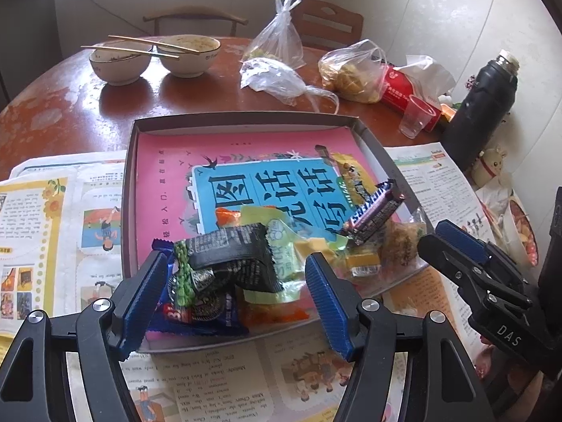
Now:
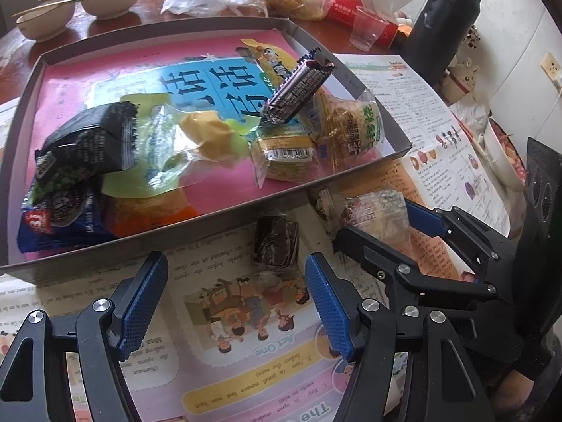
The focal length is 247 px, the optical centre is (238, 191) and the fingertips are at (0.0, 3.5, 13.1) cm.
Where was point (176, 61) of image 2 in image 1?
[268, 157]
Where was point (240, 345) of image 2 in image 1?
[315, 396]
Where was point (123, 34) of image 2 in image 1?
[217, 116]
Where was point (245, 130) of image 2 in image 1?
[336, 247]
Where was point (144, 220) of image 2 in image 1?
[268, 318]
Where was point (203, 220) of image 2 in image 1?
[313, 321]
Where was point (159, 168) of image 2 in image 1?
[280, 278]
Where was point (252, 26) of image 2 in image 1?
[328, 123]
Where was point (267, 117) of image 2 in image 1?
[351, 236]
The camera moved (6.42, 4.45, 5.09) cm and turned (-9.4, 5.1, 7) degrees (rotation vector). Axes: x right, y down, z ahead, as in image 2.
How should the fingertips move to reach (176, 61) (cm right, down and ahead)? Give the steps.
In image 1: (268, 157)
Lens distortion: too large to triangulate
Estimated depth ≈ 22.0 cm
Right of the camera ≈ -6.3 cm
Down from the camera ≈ -13.1 cm
From the fingertips = (right, down, depth) - fingertips = (-6.3, -13.1, 22.0) - (0.0, 3.5, 13.1) = (-6.3, -16.6, 8.9) cm
Would closing now pinch that exact spot? no
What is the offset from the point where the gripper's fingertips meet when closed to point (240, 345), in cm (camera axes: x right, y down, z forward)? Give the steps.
In image 1: (315, 396)
Lens distortion: too large to triangulate
Estimated depth ≈ 11.9 cm
Right of the camera ≈ 0.1 cm
Down from the camera ≈ 8.6 cm
From the fingertips = (right, down, depth) - fingertips = (0.1, 8.6, 11.9) - (0.0, 3.5, 13.1) = (0.1, 5.1, -1.2) cm
Would closing now pinch that exact spot? no
